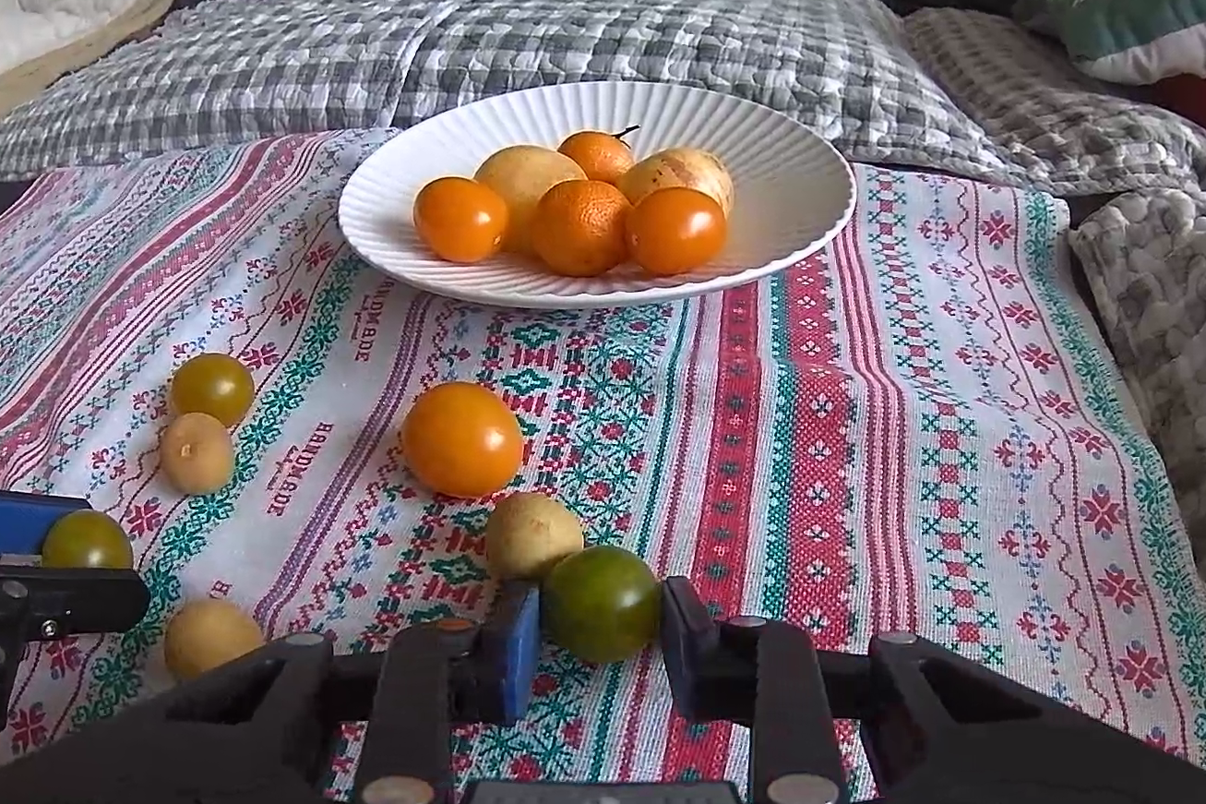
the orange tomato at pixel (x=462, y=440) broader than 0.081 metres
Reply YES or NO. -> NO
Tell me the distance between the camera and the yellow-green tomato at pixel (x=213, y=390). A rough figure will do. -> 0.21 metres
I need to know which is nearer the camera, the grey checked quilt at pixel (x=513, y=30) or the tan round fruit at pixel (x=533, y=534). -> the tan round fruit
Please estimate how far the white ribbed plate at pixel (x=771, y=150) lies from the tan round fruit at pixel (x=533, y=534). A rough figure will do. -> 0.23 metres
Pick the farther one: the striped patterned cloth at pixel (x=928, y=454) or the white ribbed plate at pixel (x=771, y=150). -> the white ribbed plate
